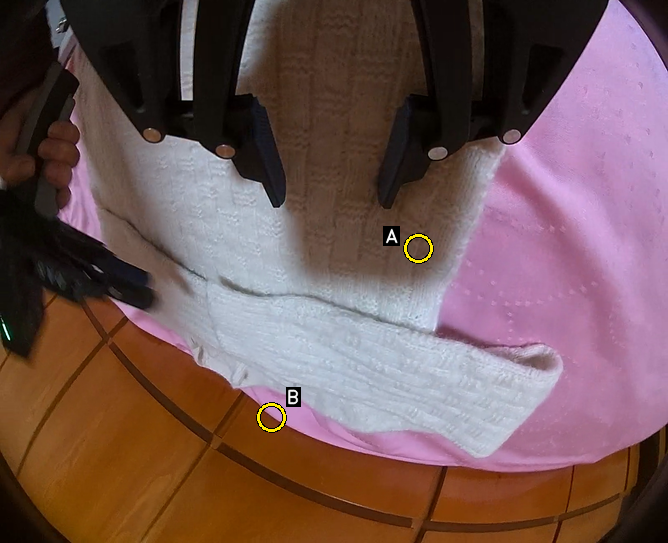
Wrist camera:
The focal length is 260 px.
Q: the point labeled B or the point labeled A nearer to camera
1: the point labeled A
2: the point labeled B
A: 1: the point labeled A
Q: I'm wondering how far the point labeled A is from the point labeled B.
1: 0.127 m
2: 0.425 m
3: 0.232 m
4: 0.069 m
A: 2: 0.425 m
